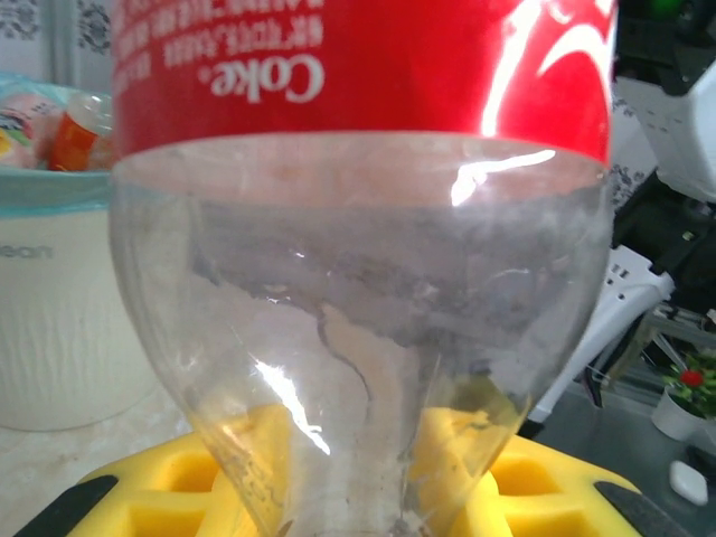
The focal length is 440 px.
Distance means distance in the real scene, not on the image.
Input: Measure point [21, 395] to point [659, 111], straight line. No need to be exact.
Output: 60 centimetres
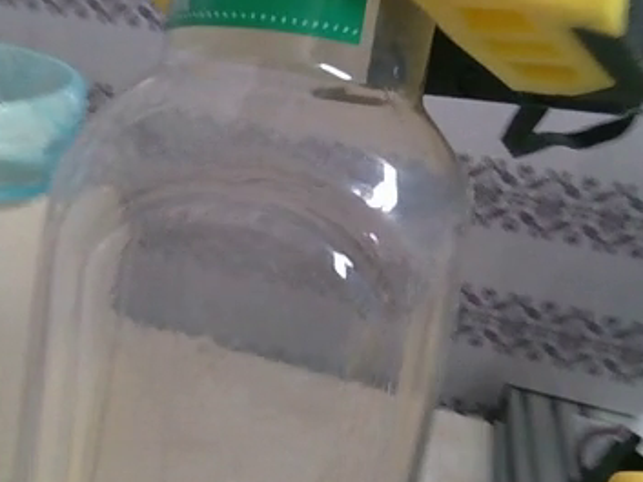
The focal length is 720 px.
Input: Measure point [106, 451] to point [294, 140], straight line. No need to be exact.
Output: 5 centimetres
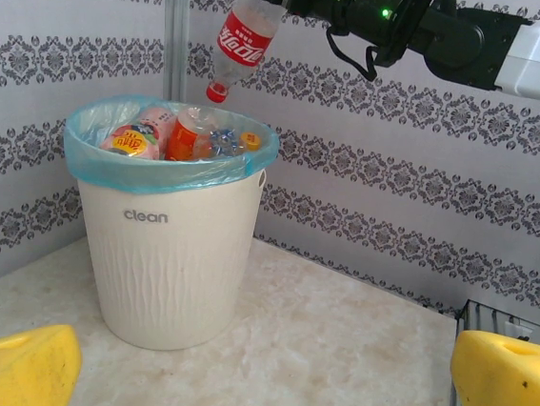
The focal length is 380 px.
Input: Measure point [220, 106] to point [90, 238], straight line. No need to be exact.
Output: 47 centimetres
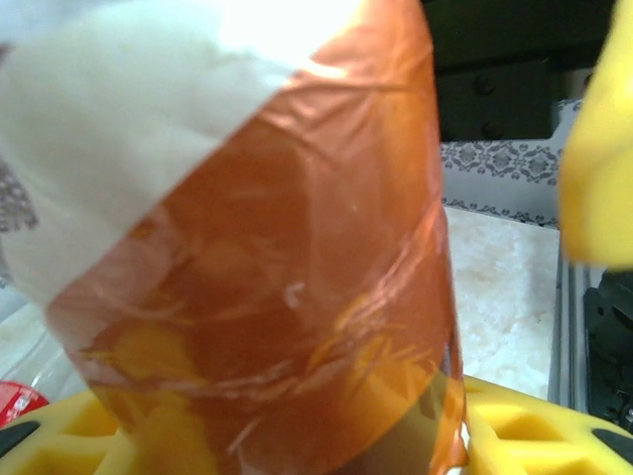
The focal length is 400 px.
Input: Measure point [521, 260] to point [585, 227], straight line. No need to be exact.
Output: 63 centimetres
